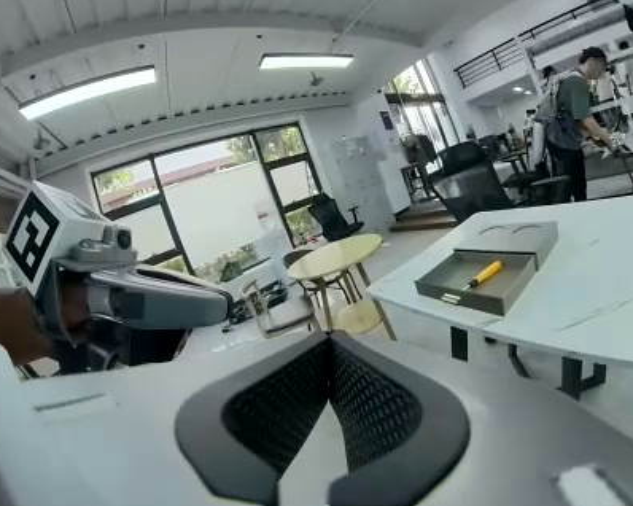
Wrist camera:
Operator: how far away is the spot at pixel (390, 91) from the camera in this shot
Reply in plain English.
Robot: In this image, the depth of the spot at pixel (390, 91) is roughly 4.599 m.
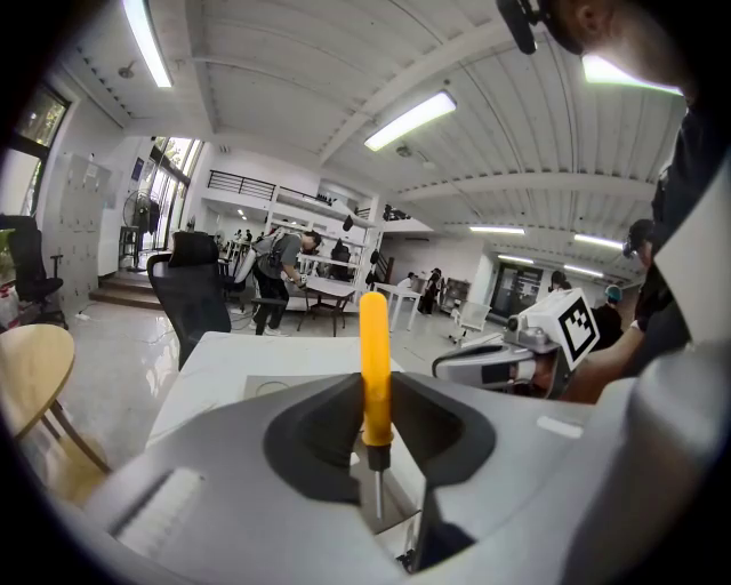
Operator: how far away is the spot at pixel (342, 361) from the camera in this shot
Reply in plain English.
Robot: In this image, the depth of the spot at pixel (342, 361) is roughly 0.580 m.
